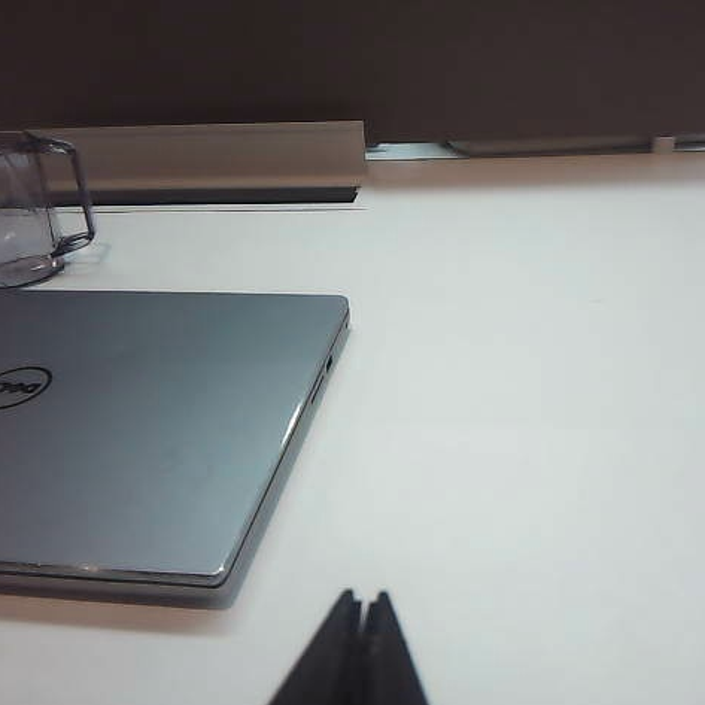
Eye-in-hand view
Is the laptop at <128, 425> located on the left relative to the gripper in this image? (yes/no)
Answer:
yes
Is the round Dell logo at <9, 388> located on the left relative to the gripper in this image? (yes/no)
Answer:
yes
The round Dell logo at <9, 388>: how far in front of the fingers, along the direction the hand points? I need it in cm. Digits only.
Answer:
24
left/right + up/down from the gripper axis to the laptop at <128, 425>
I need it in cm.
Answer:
left: 14 / down: 12
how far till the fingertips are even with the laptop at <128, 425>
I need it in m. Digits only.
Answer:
0.20
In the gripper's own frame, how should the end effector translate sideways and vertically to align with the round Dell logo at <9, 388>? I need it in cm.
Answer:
left: 22 / down: 13
